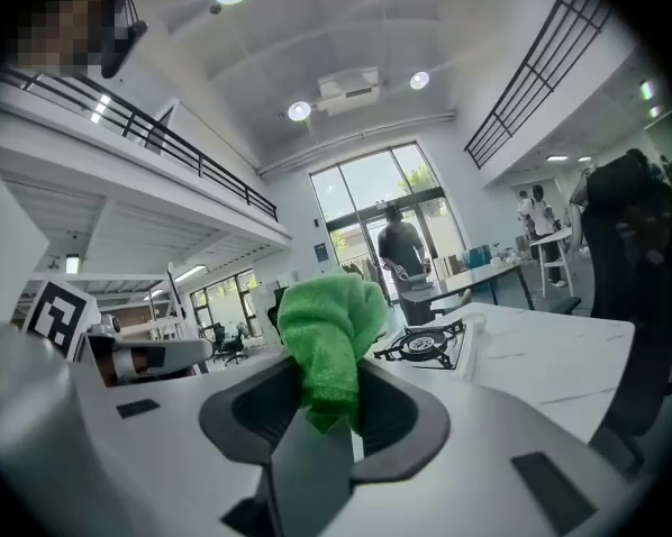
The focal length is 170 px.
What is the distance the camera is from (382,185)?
166.60 inches

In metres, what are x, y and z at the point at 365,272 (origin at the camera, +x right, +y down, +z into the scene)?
(0.692, 0.090, 3.901)

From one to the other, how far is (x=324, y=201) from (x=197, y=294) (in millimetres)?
5262

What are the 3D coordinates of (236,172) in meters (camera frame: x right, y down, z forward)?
(-2.246, -2.213, 3.228)

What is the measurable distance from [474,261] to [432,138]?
12.062 feet

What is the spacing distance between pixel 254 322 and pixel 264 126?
5442mm

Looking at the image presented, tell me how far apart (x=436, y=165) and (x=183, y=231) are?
5.860 metres

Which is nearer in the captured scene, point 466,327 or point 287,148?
point 466,327

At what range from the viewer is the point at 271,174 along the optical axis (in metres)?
4.391

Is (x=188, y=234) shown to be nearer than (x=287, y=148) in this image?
Yes

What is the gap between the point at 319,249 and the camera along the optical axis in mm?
4207

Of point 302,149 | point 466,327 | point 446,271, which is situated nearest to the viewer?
point 466,327

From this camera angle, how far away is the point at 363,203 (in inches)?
168.59

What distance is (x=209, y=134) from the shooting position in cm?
246.9

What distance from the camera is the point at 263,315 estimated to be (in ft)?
12.930

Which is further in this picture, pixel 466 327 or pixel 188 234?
pixel 188 234

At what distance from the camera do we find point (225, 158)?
2.909 meters

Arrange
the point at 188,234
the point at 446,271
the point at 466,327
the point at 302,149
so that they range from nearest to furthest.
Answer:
the point at 466,327, the point at 188,234, the point at 446,271, the point at 302,149

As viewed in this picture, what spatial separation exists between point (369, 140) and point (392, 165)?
96.4cm

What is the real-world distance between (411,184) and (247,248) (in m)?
4.663

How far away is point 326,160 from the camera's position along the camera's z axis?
4285 millimetres

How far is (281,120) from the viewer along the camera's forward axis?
11.429 feet

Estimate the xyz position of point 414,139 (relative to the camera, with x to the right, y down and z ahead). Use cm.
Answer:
(227.0, -370.1, 399.2)
